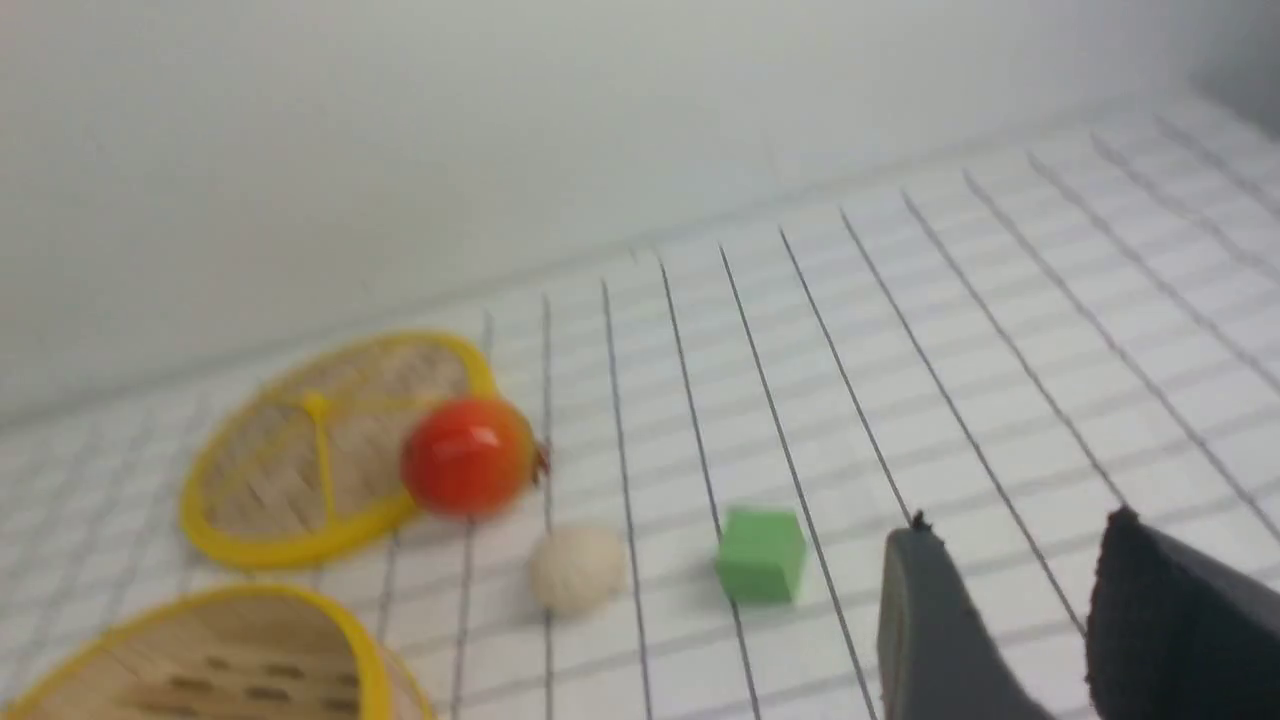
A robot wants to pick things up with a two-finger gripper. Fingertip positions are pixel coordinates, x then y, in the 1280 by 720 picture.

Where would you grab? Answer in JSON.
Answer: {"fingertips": [[510, 593], [660, 554]]}

